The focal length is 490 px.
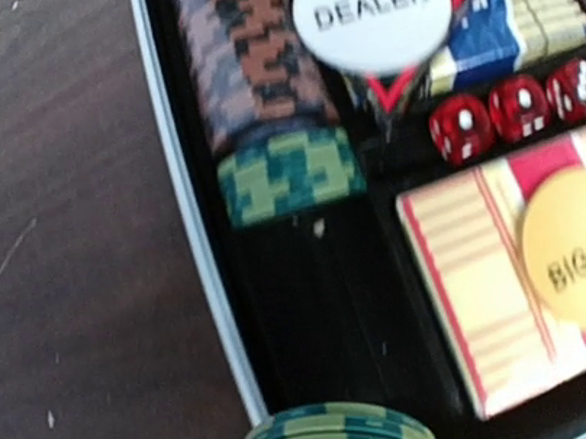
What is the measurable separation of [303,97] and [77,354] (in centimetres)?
12.2

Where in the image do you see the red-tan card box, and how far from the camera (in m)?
(473,303), 0.124 m

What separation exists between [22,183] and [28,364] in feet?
0.243

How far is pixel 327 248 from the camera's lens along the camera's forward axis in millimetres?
153

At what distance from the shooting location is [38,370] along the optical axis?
0.165 metres

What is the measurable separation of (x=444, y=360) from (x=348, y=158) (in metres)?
0.061

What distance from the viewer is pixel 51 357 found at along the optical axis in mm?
166

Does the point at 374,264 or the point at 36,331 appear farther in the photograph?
the point at 36,331

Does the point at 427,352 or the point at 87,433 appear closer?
the point at 427,352

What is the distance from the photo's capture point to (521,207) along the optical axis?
0.127m

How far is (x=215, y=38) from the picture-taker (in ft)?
0.444

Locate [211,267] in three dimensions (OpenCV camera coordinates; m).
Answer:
(-0.022, 0.013, 0.130)

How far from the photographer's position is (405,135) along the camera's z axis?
0.520ft

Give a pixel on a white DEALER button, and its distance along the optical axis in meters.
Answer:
[373, 9], 0.133 meters

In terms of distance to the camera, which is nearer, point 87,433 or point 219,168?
point 219,168

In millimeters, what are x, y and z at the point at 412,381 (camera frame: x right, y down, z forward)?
(35, 48, 136)

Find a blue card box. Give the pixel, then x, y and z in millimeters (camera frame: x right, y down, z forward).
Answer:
(511,7), at (72, -72, 142)

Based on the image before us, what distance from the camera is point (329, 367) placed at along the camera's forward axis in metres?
0.141

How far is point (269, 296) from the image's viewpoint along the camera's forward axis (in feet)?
0.448

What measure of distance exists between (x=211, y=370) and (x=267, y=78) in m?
0.094
